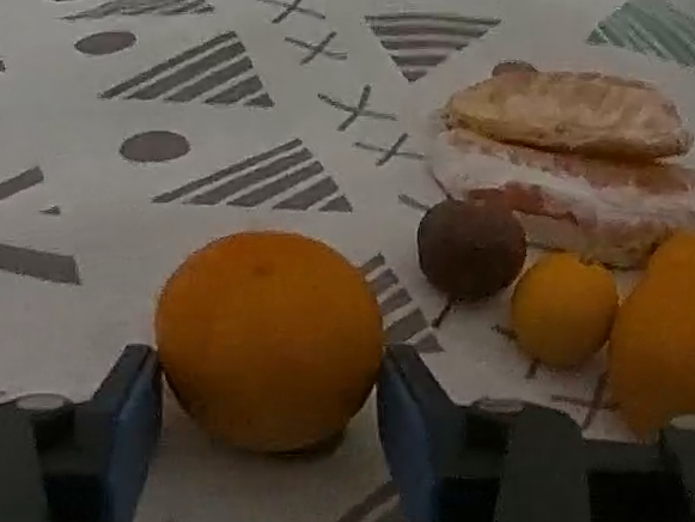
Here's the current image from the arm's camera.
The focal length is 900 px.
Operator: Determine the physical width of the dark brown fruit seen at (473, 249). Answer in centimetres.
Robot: 2.5 centimetres
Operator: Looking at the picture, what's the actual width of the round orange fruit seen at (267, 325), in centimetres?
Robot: 3.9 centimetres
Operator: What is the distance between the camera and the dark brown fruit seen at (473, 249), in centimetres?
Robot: 19.8 centimetres
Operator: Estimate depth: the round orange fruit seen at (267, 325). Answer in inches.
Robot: 5.7 inches
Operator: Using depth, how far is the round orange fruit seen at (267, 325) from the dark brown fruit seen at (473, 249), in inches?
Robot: 2.8 inches
